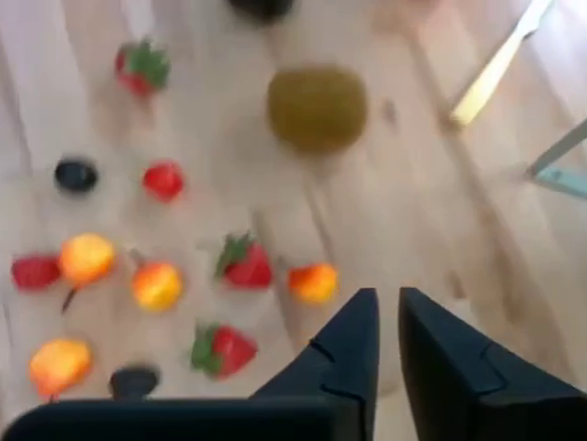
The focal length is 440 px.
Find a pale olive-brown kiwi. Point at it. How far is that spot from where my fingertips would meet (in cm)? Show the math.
Where the fingertips would meet: at (397, 310), depth ~ 10.9 cm
Pale olive-brown kiwi: at (318, 93), depth ~ 28.8 cm
Ahead = object depth - fingertip depth = 28.8 - 10.9 = 17.9 cm
Right of the fingertips ~ -3.5 cm
Down from the fingertips ~ -11.3 cm
Total distance = sqrt(ahead**2 + right**2 + down**2) = sqrt(17.9**2 + (-3.5)**2 + (-11.3)**2) = 21.5 cm
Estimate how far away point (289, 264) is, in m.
0.308
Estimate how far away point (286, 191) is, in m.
0.319
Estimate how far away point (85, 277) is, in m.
0.270
